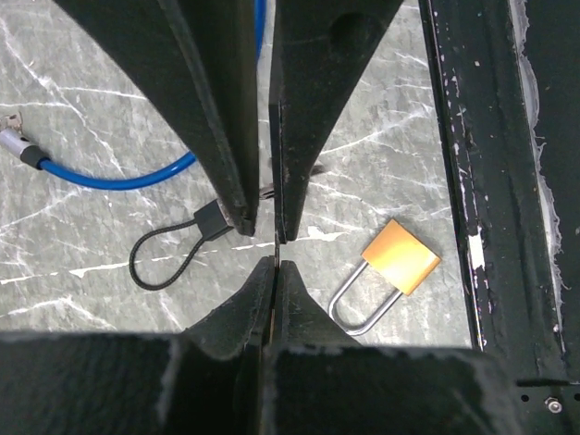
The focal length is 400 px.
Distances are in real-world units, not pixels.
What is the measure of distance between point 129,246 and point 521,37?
0.439m

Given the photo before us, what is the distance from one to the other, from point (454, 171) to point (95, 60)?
1.352 feet

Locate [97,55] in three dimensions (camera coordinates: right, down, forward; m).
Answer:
(-0.222, -0.187, 0.464)

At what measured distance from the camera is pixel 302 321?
0.088 metres

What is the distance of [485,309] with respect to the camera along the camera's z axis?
34.8 cm

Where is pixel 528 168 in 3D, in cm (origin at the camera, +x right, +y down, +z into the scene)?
(20.4, -4.1, 33.5)

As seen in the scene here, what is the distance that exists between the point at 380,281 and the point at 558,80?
0.749 feet

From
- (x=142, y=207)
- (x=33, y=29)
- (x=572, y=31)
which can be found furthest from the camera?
(x=33, y=29)

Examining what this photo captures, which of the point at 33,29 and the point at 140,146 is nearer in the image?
the point at 140,146

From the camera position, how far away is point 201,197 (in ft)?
1.401

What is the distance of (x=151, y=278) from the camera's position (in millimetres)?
445

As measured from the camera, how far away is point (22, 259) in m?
0.498

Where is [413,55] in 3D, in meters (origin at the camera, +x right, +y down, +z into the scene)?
(0.114, -0.149, 0.364)

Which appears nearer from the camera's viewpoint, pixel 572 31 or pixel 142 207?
pixel 572 31

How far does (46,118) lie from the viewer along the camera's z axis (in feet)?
1.593

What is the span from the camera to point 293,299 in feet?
0.336

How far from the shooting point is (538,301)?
0.334 metres

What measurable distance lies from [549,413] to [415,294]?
144 mm

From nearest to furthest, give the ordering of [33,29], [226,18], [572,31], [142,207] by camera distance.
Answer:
[226,18], [572,31], [142,207], [33,29]

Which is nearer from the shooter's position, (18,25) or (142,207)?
(142,207)

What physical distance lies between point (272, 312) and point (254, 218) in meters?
0.033

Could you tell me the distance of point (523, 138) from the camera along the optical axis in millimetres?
336

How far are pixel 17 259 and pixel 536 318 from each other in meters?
0.578
